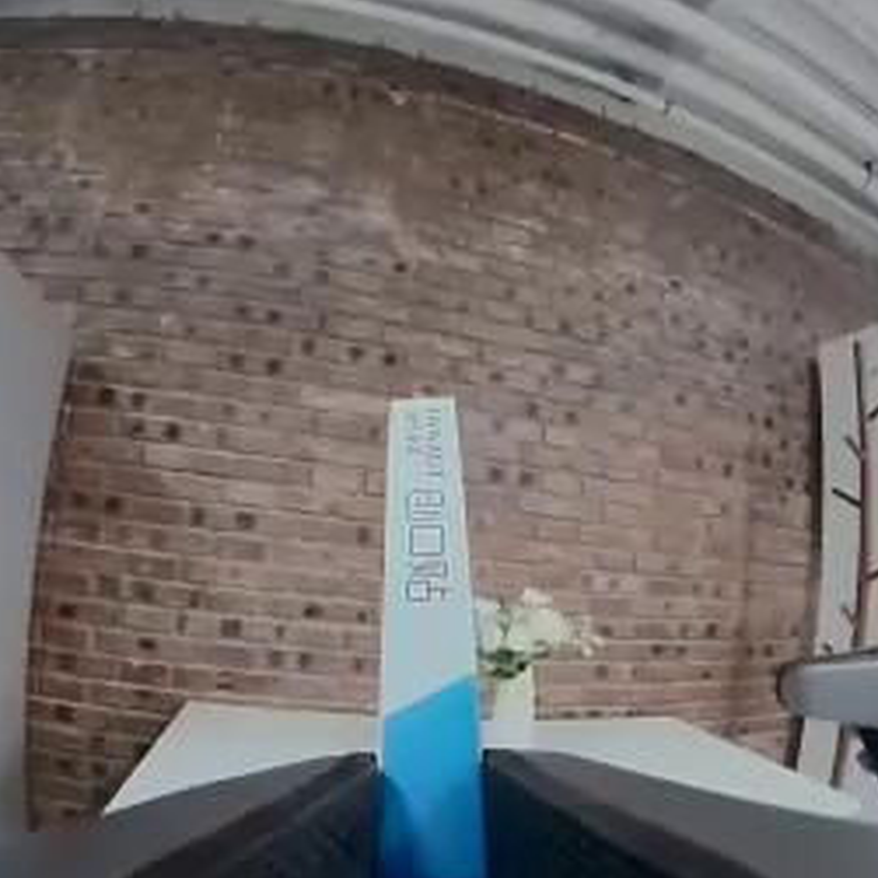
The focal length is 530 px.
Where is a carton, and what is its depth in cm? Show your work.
Position in the image: (428, 648)
Edges: (383, 659), (477, 659)
Span in pixels = 477 − 383 = 94 px
True span ≈ 2.2 cm
Distance from the camera = focal length × true span / span in pixels = 530 × 2.2 / 94 = 12.4 cm
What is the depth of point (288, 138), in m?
1.218
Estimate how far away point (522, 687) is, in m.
0.866
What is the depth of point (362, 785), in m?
0.097
